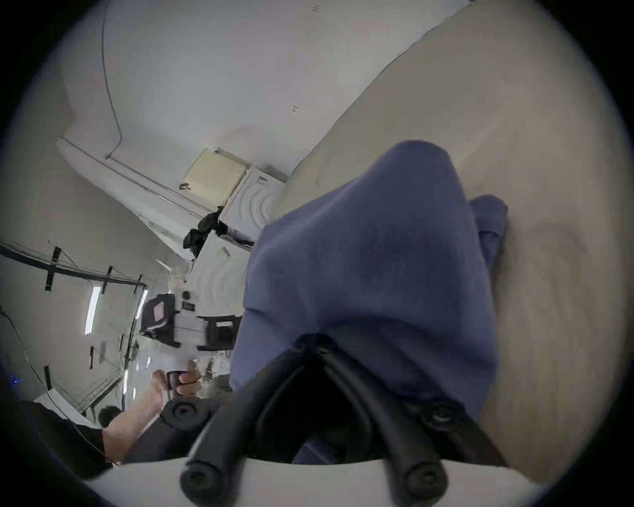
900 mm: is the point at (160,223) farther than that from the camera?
Yes
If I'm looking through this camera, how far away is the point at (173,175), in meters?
1.71 m
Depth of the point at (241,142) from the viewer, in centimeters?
132 cm
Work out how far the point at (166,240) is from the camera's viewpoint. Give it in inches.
94 in
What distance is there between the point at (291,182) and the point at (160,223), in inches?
91 in
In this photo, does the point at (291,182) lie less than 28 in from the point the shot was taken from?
No
